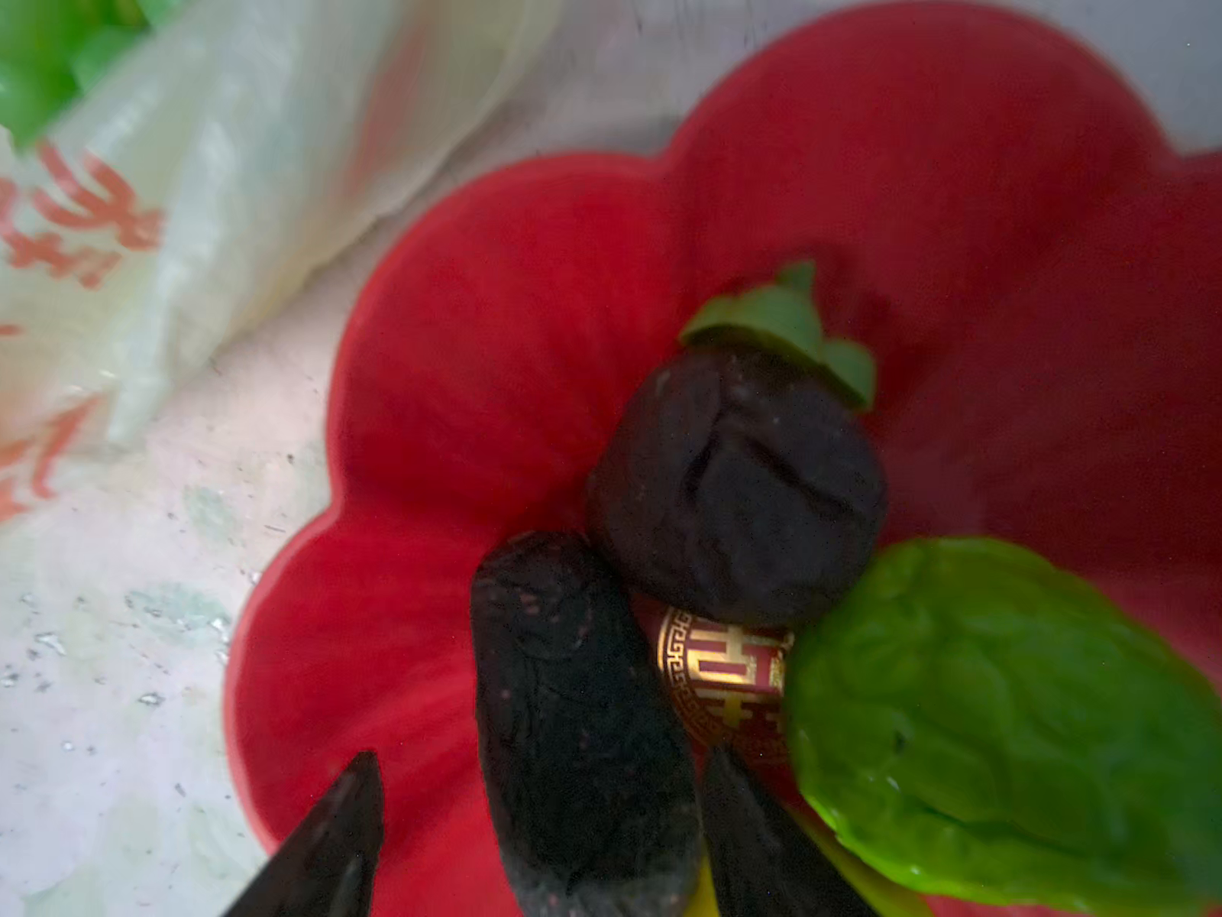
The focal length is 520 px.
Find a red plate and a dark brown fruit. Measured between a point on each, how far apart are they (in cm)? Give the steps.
Red plate: at (923, 144), depth ≈ 10.0 cm
Dark brown fruit: at (582, 740), depth ≈ 10.4 cm
Offset in the image plane ≈ 12.9 cm
Depth offset = 10.4 − 10.0 = 0.4 cm
Distance = √(offset in the image plane² + depth offset²) = √(12.9² + 0.4²) = 12.9 cm
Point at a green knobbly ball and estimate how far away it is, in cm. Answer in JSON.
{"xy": [1020, 759], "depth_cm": 8.3}
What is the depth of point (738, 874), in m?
0.076
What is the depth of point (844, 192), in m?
0.108
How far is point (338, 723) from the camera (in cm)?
12.4
